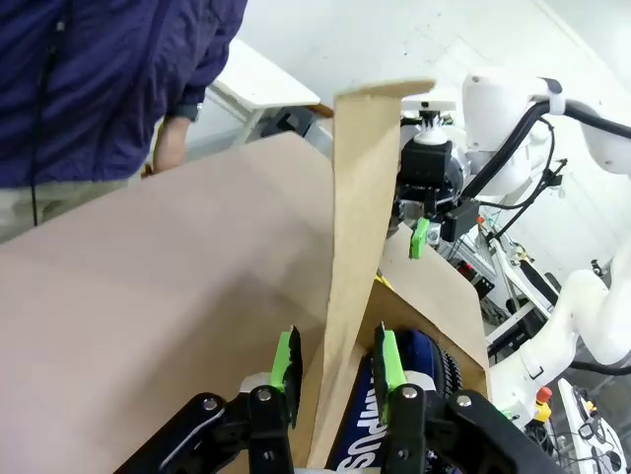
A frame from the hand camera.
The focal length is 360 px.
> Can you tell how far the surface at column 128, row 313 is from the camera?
26.4cm or so.
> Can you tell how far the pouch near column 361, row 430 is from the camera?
28.6cm or so.
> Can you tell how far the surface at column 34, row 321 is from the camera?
20.3cm or so.
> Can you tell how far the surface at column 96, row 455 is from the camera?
17.1cm or so.
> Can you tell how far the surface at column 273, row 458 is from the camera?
8.0cm or so.
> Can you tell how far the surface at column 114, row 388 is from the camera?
21.4cm or so.
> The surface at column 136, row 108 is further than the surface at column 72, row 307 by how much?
12.6cm more distance.
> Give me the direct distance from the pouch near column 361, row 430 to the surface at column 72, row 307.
About 26.4cm.
